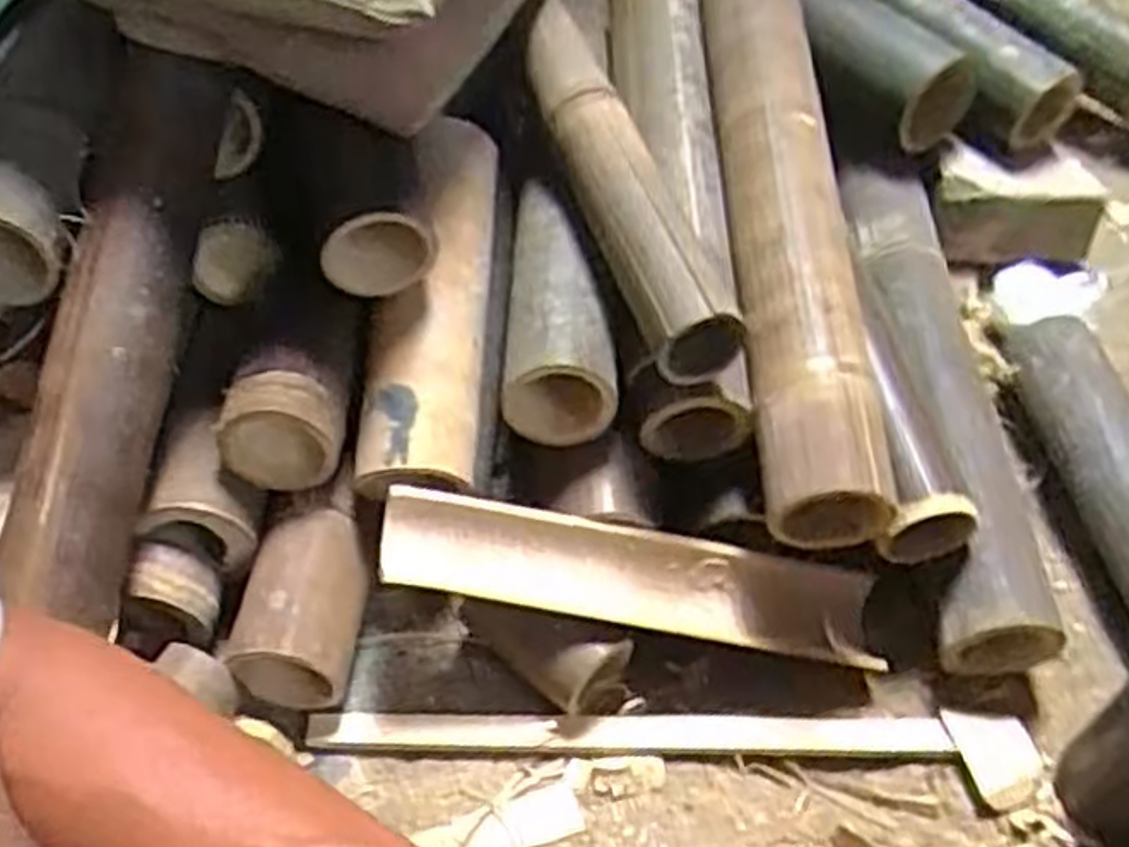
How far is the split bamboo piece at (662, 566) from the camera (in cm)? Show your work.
Edges: (380, 530), (865, 619)
True span ~ 28.9 cm
Apparent span = sqrt((865 - 380)**2 + (619 - 530)**2) = 493 px
Focal length ~ 1060 px
Distance from the camera = focal length * true span / apparent span = 1060 * 28.9 / 493 = 62.1 cm
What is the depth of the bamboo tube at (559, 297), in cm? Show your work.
Edges: (554, 190), (554, 448)
True span ~ 16.0 cm
Apparent span = 448 - 190 = 258 px
Distance from the camera = focal length * true span / apparent span = 1060 * 16.0 / 258 = 65.7 cm
